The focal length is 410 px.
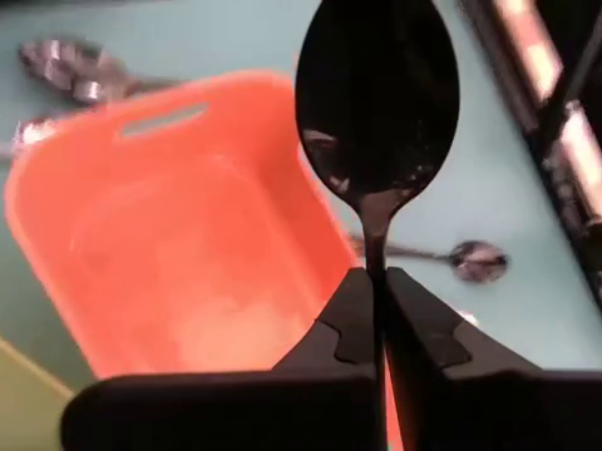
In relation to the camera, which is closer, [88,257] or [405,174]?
[405,174]

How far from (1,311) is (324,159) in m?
0.184

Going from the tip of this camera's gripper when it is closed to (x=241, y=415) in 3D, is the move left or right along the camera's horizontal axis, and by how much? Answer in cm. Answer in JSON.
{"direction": "left", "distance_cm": 2.4}

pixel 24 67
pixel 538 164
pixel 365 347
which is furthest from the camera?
pixel 538 164

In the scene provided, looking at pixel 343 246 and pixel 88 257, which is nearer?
pixel 88 257

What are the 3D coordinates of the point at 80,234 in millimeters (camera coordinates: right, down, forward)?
(-111, 5, 215)

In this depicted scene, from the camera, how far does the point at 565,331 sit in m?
0.404

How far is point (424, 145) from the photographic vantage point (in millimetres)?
96

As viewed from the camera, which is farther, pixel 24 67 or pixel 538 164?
pixel 538 164

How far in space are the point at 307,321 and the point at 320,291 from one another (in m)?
0.021

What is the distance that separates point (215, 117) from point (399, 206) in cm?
13.9

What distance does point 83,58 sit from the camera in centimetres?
24.3

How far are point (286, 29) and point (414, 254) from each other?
20.8 centimetres

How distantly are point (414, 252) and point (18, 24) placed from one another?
0.297 metres

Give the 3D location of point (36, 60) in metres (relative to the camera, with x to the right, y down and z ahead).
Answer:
(-0.143, -0.090, 0.231)

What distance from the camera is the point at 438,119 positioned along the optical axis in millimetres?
94

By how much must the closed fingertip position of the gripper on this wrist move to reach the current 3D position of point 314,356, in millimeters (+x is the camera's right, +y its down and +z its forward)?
(-17, 2, -45)

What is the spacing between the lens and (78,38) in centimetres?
24.5

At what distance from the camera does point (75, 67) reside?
24.0 centimetres

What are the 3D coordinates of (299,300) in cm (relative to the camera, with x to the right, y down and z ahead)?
(-0.1, 4.9, 26.8)

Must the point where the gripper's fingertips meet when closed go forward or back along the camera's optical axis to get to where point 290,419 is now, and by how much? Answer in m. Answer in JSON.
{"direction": "back", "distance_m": 0.072}

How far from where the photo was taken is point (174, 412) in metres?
0.036

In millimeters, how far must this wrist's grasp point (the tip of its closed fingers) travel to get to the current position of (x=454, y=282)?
264

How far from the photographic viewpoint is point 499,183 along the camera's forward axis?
1.344 feet

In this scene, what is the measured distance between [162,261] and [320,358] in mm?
190

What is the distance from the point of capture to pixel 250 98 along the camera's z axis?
0.676ft

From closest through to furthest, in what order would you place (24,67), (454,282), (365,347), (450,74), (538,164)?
(365,347), (450,74), (24,67), (454,282), (538,164)
